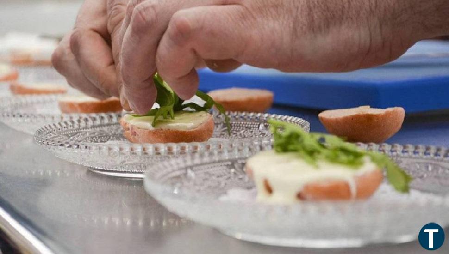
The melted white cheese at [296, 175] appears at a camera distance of 47.4 centimetres.
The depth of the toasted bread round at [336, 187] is 47.0 centimetres.
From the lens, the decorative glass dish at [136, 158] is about 61.2 centimetres away.
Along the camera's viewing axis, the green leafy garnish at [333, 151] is 48.6 centimetres out.
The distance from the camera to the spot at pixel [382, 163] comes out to 49.0 centimetres.
